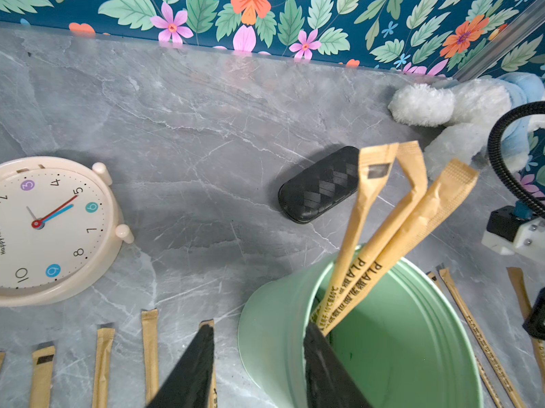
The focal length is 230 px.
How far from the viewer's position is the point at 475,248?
0.392m

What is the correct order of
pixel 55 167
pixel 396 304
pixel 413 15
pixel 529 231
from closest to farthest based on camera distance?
pixel 396 304, pixel 55 167, pixel 529 231, pixel 413 15

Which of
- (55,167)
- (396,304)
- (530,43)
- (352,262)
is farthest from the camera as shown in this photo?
(530,43)

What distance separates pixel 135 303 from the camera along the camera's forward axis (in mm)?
216

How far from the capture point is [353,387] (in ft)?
0.210

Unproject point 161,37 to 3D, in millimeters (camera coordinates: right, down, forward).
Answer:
(-183, -257, 369)

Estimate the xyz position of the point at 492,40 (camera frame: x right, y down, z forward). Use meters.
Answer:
(0.511, -0.358, 0.559)

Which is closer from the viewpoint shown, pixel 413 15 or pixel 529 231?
pixel 529 231

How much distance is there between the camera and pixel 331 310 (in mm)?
130

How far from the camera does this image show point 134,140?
0.915ft

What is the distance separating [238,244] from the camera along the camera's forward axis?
0.270 metres

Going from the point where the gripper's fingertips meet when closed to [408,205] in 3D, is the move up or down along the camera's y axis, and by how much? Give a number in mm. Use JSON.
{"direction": "up", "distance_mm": 50}

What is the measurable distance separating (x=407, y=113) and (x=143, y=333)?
51.2 centimetres

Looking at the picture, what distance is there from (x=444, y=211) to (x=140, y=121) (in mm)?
329

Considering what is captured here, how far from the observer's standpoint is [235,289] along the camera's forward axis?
9.83 inches

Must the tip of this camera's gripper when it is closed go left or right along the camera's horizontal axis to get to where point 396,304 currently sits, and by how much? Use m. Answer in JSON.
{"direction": "right", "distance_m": 0.092}

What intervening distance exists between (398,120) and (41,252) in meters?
0.551

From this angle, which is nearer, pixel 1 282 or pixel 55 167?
pixel 1 282

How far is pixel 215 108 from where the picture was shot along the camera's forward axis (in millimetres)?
338

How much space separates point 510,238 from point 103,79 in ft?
1.744

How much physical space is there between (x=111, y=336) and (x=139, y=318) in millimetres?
24

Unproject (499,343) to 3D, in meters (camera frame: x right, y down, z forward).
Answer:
(0.315, 0.183, 0.332)

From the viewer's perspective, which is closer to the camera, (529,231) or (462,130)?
(529,231)

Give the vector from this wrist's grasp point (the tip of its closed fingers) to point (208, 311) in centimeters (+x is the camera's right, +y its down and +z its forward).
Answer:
(-6.2, 5.4, 13.9)

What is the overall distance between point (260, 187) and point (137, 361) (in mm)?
215

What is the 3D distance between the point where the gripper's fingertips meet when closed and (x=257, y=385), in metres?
0.171

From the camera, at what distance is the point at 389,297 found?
0.557ft
